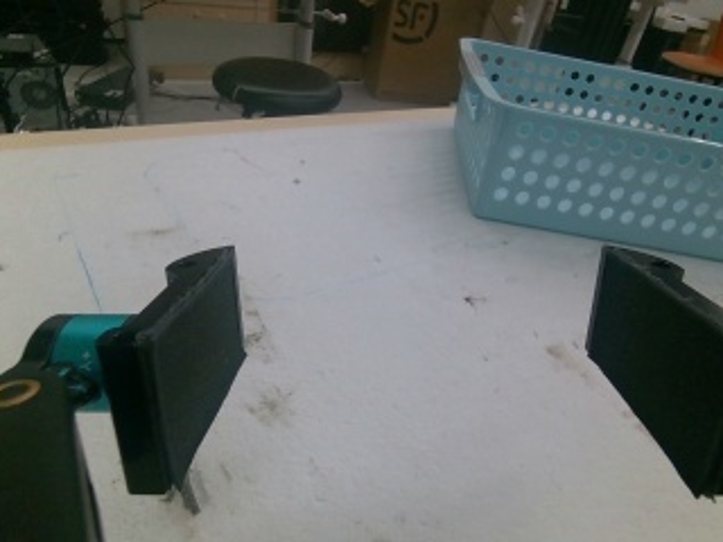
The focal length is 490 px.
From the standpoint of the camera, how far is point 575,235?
34.8cm

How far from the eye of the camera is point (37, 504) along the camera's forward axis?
0.047 metres

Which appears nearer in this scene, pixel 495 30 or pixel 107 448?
pixel 107 448

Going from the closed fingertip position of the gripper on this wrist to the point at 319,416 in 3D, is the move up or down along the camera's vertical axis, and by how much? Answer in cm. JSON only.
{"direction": "down", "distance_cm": 5.0}

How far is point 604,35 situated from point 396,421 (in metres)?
1.467

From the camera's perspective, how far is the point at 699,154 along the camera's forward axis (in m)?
0.304

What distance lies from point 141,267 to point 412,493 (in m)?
0.170

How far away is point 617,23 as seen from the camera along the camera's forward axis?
130.3cm

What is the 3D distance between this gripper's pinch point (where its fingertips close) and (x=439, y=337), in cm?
13.2

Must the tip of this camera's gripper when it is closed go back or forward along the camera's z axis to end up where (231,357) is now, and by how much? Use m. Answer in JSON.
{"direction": "back", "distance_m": 0.019}

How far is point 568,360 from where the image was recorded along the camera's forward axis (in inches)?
9.45

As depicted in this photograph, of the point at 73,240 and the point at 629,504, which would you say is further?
the point at 73,240

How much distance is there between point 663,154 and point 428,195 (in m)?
0.155

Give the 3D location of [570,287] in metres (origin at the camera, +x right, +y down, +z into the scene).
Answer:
(0.126, 0.010, 0.292)

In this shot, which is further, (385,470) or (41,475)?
(385,470)

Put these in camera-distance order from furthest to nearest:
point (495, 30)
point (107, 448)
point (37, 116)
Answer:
point (495, 30) > point (37, 116) > point (107, 448)

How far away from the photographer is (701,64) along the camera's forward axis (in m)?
2.815

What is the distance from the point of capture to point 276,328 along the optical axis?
22.9 cm

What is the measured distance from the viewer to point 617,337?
0.095 m

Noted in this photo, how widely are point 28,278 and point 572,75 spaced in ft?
1.534

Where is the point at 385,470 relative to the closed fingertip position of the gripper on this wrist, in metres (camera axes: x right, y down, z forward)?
(-0.004, 0.066, 0.065)

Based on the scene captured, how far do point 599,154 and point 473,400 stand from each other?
19.5 cm

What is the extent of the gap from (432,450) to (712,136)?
18.74 inches

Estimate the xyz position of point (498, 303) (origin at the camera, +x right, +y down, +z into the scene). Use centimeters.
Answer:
(7.6, 1.8, 26.9)

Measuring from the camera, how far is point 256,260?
0.269 m

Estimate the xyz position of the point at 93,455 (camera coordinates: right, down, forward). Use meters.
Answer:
(-0.091, 0.063, 0.168)

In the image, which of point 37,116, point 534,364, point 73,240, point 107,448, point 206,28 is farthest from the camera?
point 206,28
